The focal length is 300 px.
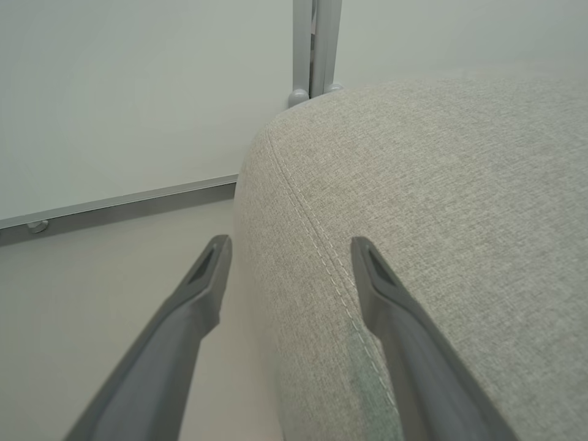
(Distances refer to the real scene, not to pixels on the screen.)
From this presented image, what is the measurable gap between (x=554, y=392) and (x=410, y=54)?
0.598m

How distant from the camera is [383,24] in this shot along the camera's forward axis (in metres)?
0.505

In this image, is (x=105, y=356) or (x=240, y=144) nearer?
(x=105, y=356)

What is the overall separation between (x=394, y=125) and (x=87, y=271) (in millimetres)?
582

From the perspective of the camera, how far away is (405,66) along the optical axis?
1.875 feet

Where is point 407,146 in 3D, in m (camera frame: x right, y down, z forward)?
(0.074, -0.048, 0.198)

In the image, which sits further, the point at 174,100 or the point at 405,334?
the point at 174,100

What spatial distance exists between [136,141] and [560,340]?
57.3 cm

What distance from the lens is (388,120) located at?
223 millimetres

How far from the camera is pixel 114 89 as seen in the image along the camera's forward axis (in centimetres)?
44.1

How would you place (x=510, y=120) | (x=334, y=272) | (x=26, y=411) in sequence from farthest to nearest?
(x=26, y=411)
(x=510, y=120)
(x=334, y=272)

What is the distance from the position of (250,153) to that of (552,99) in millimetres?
241

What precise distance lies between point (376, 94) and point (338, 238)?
155mm

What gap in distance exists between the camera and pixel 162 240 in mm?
593

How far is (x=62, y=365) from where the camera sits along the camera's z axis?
0.421m

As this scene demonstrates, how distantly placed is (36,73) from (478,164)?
0.547 meters

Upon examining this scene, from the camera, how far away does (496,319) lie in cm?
12.2

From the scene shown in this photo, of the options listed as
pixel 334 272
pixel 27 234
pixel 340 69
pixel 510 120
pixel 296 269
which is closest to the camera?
pixel 334 272

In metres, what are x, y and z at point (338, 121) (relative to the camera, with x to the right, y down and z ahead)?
(0.035, -0.077, 0.235)

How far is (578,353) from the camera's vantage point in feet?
0.356

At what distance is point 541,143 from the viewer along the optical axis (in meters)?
0.184

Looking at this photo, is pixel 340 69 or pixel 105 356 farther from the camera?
pixel 340 69

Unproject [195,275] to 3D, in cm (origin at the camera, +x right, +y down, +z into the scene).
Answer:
(-2.9, 1.6, 8.7)
